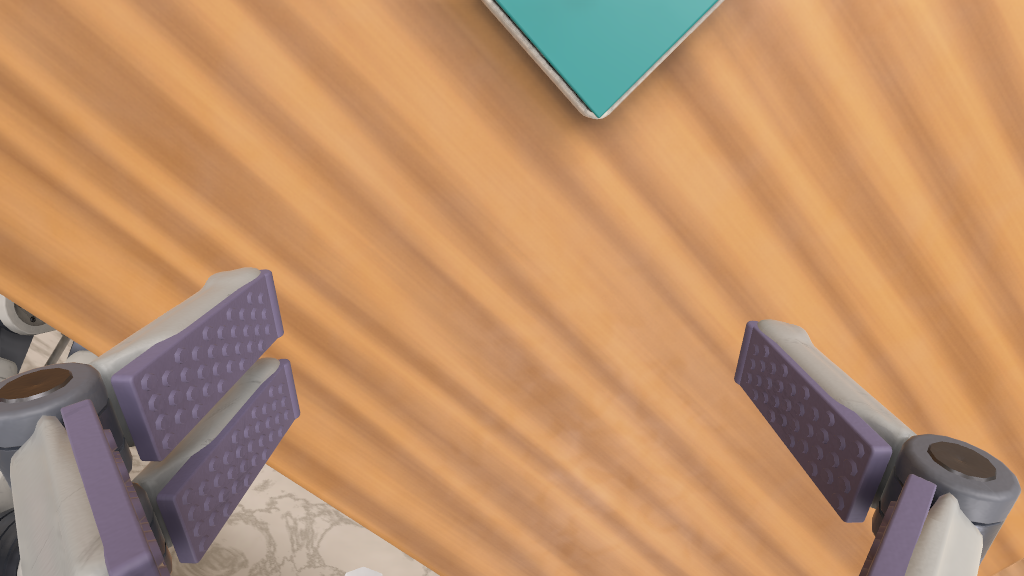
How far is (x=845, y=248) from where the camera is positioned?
34.8cm

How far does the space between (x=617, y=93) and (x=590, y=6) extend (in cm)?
4.6

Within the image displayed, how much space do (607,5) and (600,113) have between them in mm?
54

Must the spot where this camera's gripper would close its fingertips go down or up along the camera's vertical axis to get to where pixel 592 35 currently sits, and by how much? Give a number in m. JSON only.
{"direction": "up", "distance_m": 0.152}

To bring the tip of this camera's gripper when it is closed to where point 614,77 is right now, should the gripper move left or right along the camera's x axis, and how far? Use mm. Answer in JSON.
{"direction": "right", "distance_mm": 56}

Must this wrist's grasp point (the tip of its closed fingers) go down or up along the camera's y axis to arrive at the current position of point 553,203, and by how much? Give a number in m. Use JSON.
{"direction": "up", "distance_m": 0.072}

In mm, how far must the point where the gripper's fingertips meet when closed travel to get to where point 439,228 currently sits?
211

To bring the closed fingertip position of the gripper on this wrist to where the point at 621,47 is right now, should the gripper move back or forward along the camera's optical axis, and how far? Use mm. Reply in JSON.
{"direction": "forward", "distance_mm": 135}

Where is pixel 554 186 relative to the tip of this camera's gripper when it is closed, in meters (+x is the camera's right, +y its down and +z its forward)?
(0.027, -0.082, 0.191)

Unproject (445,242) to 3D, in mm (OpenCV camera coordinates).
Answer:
(-45, -31, 333)

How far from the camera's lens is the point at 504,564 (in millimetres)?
446

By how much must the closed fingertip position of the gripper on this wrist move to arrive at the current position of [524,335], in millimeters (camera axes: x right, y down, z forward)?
(9, 19, 230)

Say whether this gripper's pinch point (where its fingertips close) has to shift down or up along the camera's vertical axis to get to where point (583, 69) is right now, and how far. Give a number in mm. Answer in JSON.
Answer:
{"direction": "up", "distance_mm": 136}

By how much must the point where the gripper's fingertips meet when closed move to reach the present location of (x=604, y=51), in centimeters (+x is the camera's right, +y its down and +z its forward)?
(5.0, -14.4, 13.6)

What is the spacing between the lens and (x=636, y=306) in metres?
0.357

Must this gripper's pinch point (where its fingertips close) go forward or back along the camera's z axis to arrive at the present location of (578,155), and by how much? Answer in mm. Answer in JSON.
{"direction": "forward", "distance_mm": 184}

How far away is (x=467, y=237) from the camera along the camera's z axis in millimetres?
333

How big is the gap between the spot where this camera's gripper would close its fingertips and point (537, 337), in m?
0.233

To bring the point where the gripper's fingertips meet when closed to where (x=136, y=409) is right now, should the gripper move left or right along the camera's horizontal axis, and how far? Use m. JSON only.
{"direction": "left", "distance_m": 0.063}

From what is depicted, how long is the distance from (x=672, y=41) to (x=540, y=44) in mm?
72
